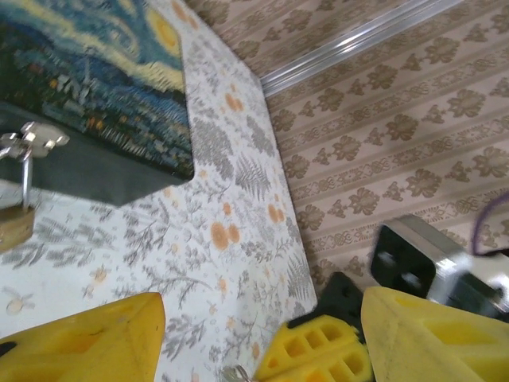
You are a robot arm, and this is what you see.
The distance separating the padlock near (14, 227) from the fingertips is 180 mm.
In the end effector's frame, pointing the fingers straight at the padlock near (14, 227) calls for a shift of 152 mm left and 31 mm down.
